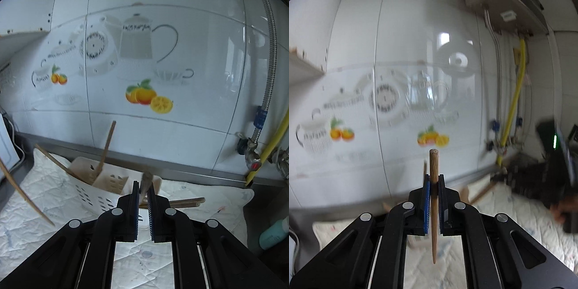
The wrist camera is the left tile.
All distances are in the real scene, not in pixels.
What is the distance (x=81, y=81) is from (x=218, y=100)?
0.996 feet

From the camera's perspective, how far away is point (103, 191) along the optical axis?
224 mm

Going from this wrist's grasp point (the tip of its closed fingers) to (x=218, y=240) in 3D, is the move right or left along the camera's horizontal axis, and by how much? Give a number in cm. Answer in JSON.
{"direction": "right", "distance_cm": 4.0}

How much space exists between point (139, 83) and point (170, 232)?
25.8 centimetres

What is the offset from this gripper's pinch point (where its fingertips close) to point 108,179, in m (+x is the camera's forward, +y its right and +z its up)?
(0.171, -0.081, -0.037)

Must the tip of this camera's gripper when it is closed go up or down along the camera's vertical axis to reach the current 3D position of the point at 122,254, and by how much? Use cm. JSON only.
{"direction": "down", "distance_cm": 20.2}

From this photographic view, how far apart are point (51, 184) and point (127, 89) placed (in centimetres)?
38.7

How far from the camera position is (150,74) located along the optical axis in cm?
24.0

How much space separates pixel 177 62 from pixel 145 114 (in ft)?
0.42

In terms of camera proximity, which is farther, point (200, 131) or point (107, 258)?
point (200, 131)

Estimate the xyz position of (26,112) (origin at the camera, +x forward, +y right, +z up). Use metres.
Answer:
(0.374, -0.455, 0.130)

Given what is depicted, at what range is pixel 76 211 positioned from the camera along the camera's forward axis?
1.014ft

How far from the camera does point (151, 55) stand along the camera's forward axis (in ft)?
0.72

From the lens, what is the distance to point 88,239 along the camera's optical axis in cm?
5.8

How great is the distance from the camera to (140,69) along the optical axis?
238mm

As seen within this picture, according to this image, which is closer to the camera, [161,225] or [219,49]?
[161,225]

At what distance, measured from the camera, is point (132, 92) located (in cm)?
26.9

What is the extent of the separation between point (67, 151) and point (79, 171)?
0.462 feet

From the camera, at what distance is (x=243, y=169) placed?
0.973ft

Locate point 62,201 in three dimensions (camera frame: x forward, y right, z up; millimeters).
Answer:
(327, -244, -166)

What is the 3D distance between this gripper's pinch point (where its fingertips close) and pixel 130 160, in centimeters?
21.9

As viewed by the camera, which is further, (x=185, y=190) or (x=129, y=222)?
(x=185, y=190)

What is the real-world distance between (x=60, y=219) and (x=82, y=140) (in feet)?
0.78

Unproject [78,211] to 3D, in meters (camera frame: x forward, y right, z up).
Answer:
(0.312, -0.181, -0.182)

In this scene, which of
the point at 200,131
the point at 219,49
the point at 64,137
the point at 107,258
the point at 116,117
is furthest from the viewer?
the point at 64,137

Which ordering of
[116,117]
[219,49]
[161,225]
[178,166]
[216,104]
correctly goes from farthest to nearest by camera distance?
[178,166]
[116,117]
[216,104]
[219,49]
[161,225]

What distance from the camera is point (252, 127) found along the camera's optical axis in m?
0.23
